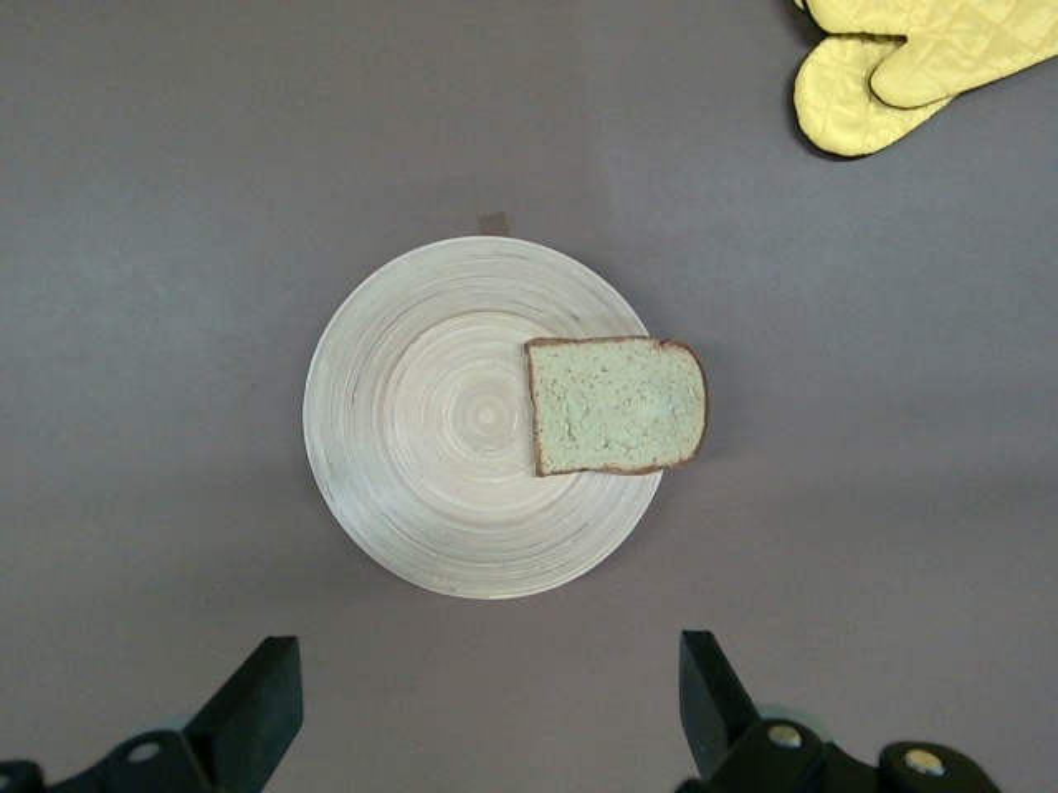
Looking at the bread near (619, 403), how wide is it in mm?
Roughly 140 millimeters
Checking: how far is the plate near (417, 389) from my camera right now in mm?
Roughly 554 millimeters
